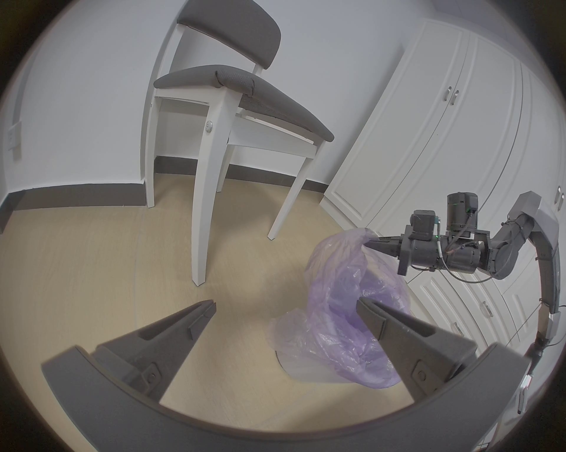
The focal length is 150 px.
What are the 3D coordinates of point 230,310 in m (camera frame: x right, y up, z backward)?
(-0.132, -0.214, -0.347)

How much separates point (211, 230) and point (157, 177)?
437mm

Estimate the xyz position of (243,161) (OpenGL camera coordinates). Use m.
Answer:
(-0.227, 0.386, -0.850)

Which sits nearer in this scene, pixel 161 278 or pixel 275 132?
pixel 275 132

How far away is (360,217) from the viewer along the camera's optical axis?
878 mm

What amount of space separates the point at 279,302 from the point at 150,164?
59.4 centimetres

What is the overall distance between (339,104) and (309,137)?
75.5cm

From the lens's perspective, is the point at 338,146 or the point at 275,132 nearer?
the point at 275,132

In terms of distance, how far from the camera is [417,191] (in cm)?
60.7

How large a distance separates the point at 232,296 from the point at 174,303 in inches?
5.91

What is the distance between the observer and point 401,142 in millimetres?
636

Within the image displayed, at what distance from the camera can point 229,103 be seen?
13.9 centimetres

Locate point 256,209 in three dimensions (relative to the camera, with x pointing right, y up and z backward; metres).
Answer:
(-0.126, 0.081, -0.744)

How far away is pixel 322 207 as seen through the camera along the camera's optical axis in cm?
112.5

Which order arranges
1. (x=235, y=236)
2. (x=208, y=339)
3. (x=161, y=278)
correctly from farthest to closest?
(x=235, y=236), (x=161, y=278), (x=208, y=339)

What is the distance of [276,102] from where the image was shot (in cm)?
15.9

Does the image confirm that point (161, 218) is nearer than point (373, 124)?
Yes

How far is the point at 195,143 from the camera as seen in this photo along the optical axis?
0.641 m

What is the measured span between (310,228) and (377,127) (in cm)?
75.1

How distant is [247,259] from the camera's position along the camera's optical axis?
49.8cm

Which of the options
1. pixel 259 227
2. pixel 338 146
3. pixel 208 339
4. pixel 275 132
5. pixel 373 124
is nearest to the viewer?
pixel 275 132

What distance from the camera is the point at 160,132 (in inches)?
20.10

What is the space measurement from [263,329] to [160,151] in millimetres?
855
